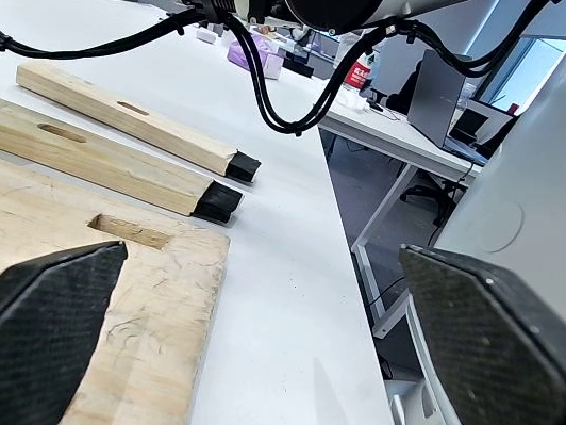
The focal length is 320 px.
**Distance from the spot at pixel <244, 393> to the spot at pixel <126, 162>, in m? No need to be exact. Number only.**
0.18

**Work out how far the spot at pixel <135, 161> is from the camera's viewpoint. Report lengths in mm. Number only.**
237

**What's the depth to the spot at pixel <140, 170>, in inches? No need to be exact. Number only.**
9

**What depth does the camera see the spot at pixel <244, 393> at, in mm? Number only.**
140

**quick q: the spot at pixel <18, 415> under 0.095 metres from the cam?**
yep

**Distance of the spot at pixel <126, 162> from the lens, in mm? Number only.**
232

